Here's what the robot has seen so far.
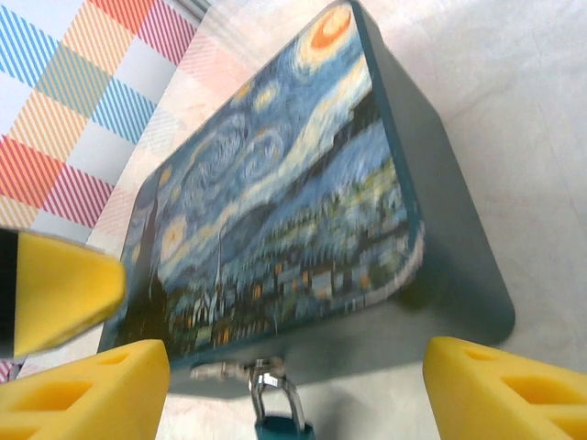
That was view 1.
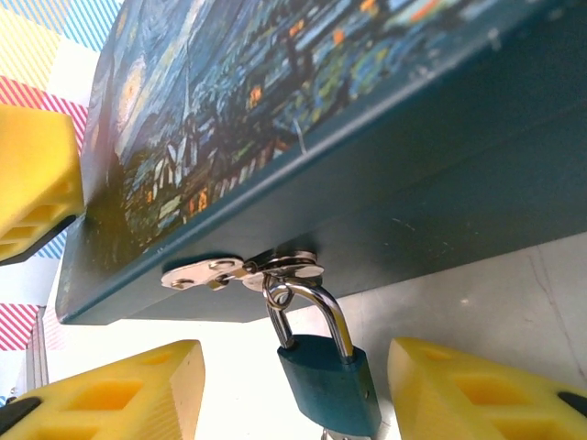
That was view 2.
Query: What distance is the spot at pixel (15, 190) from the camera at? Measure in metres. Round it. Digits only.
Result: 0.10
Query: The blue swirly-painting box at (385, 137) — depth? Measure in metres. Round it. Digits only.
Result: 0.04
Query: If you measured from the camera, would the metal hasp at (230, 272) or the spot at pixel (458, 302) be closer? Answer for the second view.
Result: metal hasp at (230, 272)
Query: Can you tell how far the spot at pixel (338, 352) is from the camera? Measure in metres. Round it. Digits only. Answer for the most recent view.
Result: 0.09
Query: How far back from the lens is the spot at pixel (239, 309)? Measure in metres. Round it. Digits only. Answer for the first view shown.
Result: 0.11
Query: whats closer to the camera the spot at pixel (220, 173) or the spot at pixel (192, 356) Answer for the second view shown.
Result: spot at pixel (220, 173)
